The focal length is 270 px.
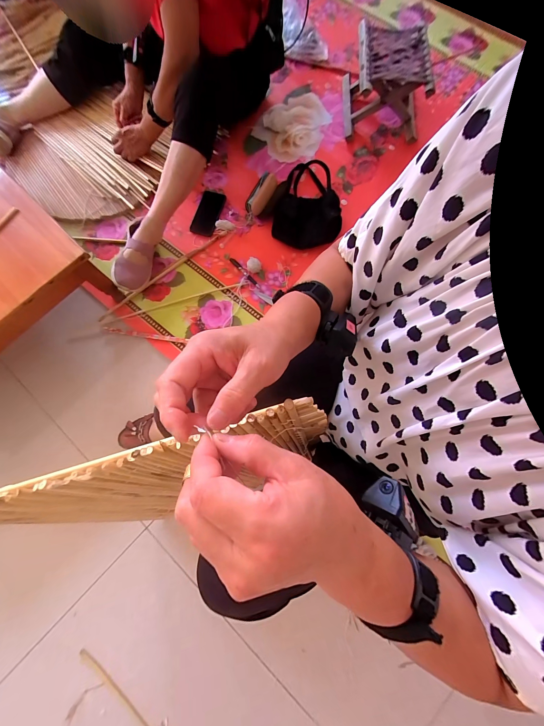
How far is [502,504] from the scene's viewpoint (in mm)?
214

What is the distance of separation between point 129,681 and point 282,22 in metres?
2.169

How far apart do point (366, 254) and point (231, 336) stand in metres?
0.191

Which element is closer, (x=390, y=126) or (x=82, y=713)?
(x=82, y=713)

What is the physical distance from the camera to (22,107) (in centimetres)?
84.4

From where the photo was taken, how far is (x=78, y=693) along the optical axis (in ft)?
2.167

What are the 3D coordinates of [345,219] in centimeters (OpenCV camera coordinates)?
(25.4, -49.5, 94.3)

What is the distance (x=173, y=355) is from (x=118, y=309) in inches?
8.93

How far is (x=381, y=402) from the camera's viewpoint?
327mm

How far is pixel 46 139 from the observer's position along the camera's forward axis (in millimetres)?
911

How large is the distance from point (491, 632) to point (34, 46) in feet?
5.938

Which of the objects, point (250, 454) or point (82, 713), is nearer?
point (250, 454)

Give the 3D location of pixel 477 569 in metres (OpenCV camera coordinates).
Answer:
(0.179, 0.179, 0.238)

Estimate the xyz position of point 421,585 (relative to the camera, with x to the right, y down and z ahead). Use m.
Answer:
(0.105, 0.156, 0.192)

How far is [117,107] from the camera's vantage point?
2.740ft

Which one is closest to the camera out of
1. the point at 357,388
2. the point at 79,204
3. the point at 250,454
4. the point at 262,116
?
the point at 250,454

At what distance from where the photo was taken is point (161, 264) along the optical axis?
2.873ft

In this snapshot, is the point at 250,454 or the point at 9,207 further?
the point at 9,207

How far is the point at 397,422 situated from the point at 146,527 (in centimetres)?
74.1

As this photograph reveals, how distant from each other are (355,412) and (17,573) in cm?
102.4

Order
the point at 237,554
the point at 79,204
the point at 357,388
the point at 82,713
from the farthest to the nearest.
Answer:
1. the point at 79,204
2. the point at 82,713
3. the point at 357,388
4. the point at 237,554

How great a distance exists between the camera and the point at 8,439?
2.897ft

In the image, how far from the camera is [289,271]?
0.875 metres
